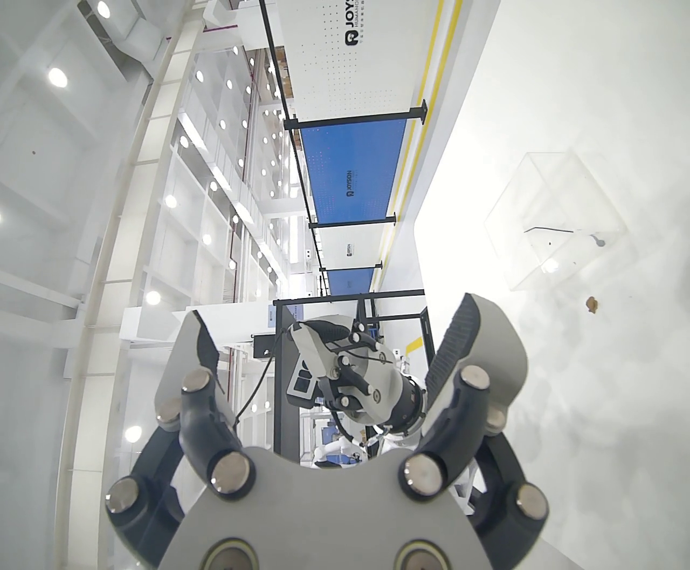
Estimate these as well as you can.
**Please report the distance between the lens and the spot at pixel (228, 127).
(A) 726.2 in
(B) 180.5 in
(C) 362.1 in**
B

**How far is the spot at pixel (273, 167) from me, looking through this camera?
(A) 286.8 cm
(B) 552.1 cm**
B

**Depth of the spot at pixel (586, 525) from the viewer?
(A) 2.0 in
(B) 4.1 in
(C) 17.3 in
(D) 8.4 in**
D

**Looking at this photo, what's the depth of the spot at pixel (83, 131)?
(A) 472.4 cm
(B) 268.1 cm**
B

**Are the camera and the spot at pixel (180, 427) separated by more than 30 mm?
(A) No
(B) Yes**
B

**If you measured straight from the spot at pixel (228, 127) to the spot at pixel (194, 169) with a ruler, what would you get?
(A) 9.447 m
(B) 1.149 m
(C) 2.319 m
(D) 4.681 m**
B

